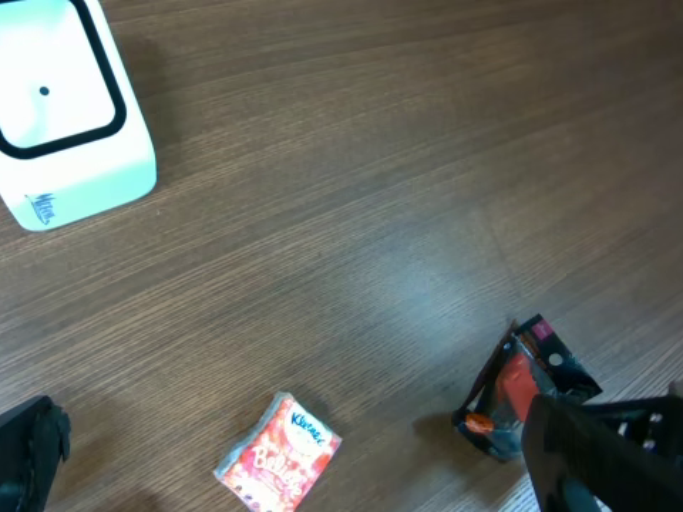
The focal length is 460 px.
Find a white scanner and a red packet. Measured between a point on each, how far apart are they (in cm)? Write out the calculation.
White scanner: at (26, 54), depth ~ 24.7 cm
Red packet: at (272, 467), depth ~ 28.9 cm
Offset in the image plane ~ 27.5 cm
Depth offset = 28.9 - 24.7 = 4.2 cm
Total distance = sqrt(offset in the image plane**2 + depth offset**2) = sqrt(27.5**2 + 4.2**2) = 27.8 cm
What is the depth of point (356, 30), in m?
0.42
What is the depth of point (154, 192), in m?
0.34
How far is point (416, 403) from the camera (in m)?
0.36
